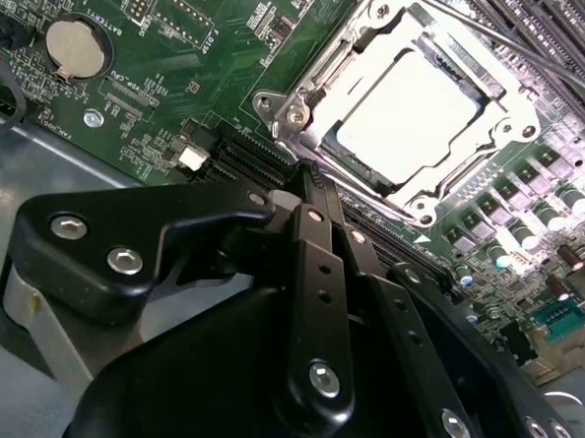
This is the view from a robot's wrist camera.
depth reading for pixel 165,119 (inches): 6.2
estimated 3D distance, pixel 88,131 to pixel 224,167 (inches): 2.3
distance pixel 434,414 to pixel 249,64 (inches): 5.1
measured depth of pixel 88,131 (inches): 6.3
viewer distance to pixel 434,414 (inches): 2.7
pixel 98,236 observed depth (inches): 3.0
